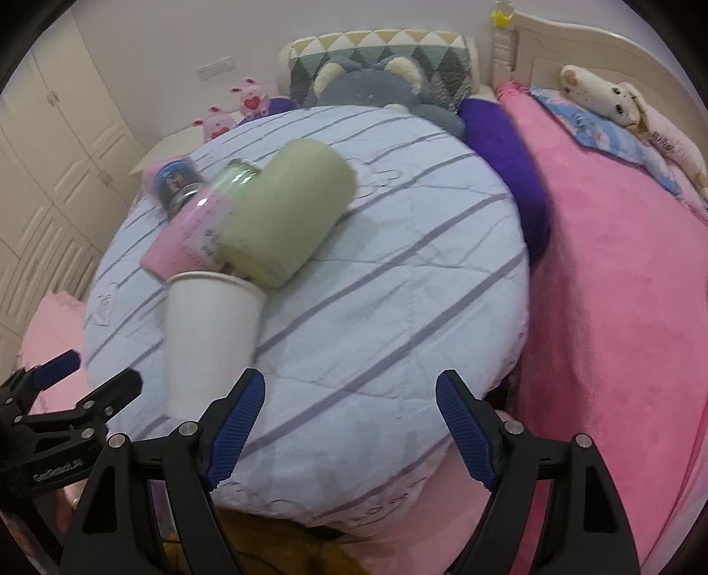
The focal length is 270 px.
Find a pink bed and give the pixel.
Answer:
(620, 288)

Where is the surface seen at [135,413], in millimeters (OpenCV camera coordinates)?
(-192, 99, 174)

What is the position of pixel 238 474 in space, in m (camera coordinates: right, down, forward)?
(-0.073, 0.115, 0.145)

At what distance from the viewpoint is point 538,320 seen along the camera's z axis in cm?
46.8

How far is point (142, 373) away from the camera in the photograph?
0.193 metres

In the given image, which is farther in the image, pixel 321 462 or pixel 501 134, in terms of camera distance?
pixel 501 134

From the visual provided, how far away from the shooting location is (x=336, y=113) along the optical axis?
359mm

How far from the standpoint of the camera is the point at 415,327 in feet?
0.581

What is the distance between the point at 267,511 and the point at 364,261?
197 mm

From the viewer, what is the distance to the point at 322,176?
180 mm

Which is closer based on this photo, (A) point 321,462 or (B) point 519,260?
(A) point 321,462

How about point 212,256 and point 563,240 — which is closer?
point 212,256

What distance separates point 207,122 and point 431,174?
2.228 feet

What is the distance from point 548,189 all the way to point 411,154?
0.408 m

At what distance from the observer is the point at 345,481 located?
5.55 inches

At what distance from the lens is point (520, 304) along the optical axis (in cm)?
18.6

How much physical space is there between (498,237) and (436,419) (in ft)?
0.509

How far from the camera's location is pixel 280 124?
37.0 cm
